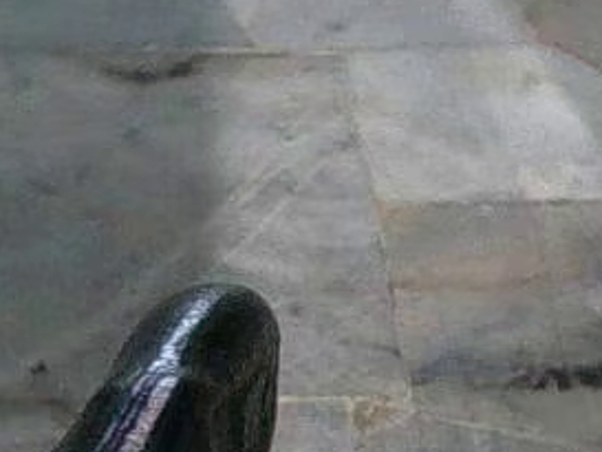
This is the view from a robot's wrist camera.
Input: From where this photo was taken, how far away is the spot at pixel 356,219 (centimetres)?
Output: 76.8
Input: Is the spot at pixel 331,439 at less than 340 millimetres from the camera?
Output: no
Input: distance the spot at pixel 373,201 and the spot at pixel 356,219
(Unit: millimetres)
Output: 22
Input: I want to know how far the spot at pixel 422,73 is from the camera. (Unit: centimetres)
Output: 81.3
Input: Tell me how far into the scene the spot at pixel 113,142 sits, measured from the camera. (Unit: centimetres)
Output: 83.7
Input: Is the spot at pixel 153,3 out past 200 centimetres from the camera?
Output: no
